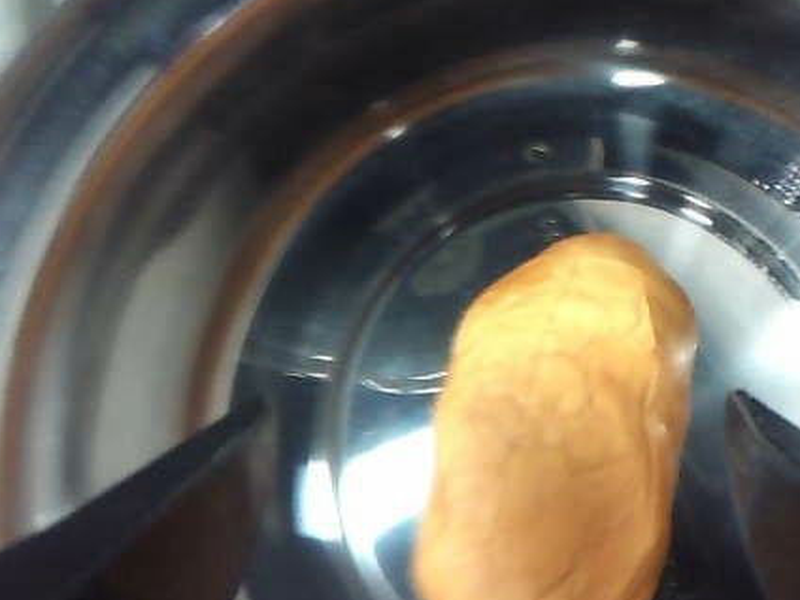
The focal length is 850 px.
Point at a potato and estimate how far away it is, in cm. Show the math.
Pixel: (561, 417)
Edge pixels: (436, 438), (675, 471)
Apparent size = √((675 - 436)² + (471 - 438)²) = 241 px
Actual size ≈ 4.4 cm
Distance = focal length × actual size / apparent size = 850 × 4.4 / 241 = 15.5 cm
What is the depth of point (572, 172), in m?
0.230
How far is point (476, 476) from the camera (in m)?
0.153
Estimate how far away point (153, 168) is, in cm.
17.8
